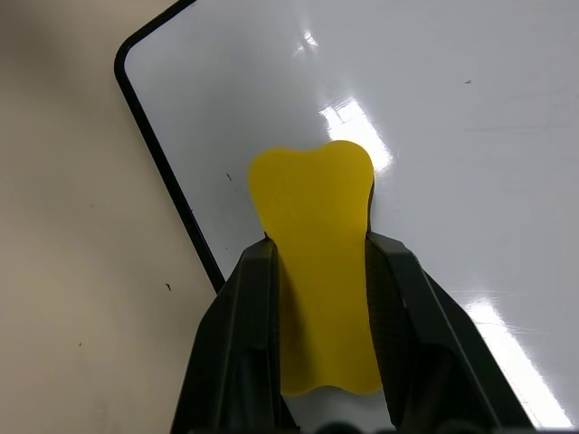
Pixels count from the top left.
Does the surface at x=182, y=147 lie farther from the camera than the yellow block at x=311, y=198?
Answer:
yes
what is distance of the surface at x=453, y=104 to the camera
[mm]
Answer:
112 mm
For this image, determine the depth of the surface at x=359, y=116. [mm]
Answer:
117 mm
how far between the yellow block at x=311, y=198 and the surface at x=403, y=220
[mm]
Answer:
32 mm
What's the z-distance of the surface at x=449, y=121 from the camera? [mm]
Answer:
112 mm
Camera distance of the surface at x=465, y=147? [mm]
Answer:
110 mm
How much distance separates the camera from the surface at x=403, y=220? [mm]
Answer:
110 mm
